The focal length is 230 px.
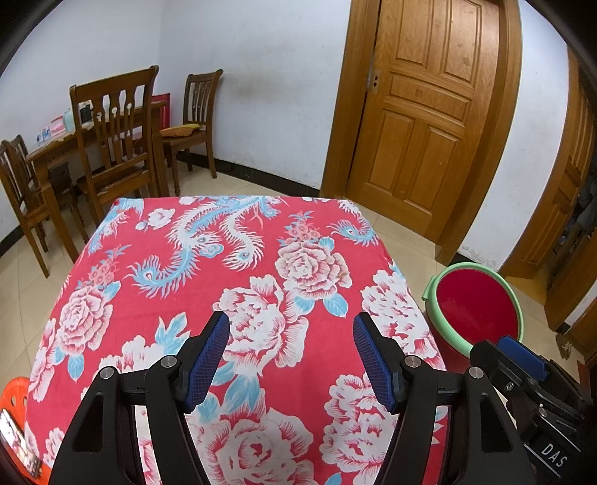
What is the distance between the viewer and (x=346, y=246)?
1.275 feet

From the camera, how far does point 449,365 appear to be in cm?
31.0

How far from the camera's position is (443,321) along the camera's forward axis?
0.31m

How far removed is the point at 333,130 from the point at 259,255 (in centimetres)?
117.4

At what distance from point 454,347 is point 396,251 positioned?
1.11m

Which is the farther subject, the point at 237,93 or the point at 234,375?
the point at 237,93

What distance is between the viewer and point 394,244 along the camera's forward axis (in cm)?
136.1

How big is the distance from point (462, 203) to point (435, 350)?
1256 millimetres

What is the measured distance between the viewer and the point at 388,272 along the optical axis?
351 millimetres

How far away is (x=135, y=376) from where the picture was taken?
64 millimetres

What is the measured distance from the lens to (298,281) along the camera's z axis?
317 millimetres

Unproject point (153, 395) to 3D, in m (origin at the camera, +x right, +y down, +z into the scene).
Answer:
(-0.045, 0.045, 0.054)

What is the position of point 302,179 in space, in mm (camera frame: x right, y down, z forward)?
(64, -525, 1540)

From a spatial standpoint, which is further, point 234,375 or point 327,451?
point 234,375

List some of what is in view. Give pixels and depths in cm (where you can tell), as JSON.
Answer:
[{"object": "red floral tablecloth", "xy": [231, 283], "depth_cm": 30.2}, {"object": "wooden door", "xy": [428, 111], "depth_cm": 102.5}, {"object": "orange stool", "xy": [14, 395]}]

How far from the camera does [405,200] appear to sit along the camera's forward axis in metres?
1.44

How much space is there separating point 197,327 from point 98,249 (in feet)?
0.88

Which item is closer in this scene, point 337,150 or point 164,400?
point 164,400
